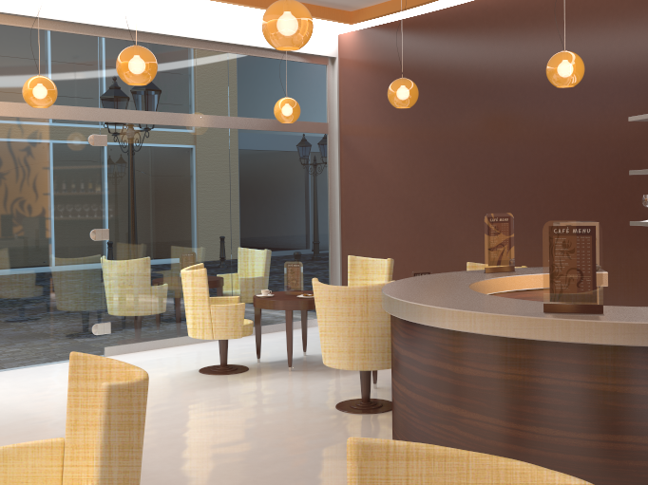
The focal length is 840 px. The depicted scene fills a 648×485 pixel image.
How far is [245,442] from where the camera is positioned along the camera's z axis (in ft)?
18.8

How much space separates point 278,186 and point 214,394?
387cm

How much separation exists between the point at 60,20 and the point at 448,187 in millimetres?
4536

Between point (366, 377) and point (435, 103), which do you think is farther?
point (435, 103)

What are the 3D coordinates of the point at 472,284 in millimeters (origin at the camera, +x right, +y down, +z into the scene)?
(913, 256, 5168)

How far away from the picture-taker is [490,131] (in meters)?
9.00

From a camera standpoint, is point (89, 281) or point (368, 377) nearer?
point (368, 377)

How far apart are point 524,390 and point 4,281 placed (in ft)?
20.0

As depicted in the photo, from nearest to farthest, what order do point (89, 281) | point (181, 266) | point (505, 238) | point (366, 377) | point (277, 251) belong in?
point (505, 238)
point (366, 377)
point (89, 281)
point (181, 266)
point (277, 251)

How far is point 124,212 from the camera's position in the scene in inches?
361

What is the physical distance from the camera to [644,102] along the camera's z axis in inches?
279

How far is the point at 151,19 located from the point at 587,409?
709cm

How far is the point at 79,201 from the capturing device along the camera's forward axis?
882cm

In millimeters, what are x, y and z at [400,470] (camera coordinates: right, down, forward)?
(193, 574, 2145)

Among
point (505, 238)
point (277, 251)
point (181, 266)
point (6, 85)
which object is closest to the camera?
point (505, 238)

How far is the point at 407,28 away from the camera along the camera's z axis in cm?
998

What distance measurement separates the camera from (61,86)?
28.4ft

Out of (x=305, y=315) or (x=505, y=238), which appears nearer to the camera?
(x=505, y=238)

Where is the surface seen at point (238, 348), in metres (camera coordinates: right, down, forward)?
(-0.94, 1.17, 9.39)

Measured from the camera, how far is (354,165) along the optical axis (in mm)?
10814

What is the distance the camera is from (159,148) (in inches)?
370

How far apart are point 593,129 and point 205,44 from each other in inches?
179

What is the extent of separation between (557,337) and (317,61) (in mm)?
7814
